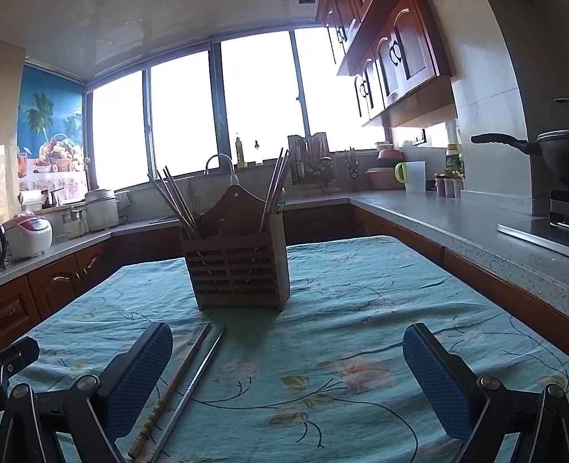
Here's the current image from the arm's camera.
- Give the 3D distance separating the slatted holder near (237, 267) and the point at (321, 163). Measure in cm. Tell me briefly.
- roughly 143.6 cm
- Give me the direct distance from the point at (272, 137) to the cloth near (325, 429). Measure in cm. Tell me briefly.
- Close to 208.1 cm.
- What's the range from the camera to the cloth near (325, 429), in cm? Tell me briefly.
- Close to 16.7 cm.
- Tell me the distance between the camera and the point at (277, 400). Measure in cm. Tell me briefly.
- I'd say 20.8 cm.
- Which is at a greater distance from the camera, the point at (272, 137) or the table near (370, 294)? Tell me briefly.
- Farther: the point at (272, 137)
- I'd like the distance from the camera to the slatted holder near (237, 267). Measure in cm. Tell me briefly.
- I'd estimate 38.7 cm.
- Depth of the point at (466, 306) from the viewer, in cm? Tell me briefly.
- 29.2 cm.
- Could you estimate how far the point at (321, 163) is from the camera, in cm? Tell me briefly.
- Roughly 170.7 cm.
